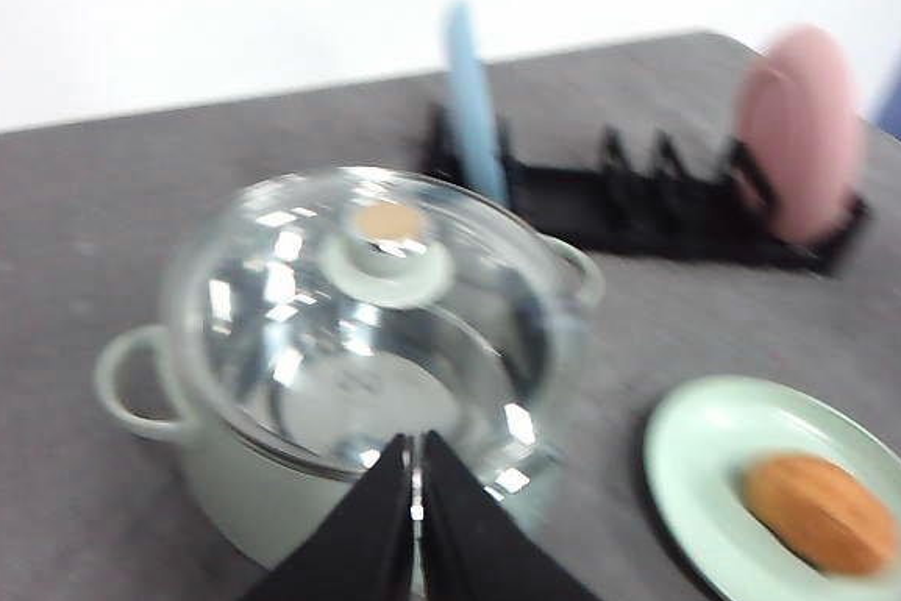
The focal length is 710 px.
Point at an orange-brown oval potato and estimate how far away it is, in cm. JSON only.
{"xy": [814, 504], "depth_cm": 45.3}
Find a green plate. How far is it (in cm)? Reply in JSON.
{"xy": [715, 423], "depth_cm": 54.7}
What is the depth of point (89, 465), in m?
0.468
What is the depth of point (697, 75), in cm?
101.1
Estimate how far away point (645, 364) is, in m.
0.595
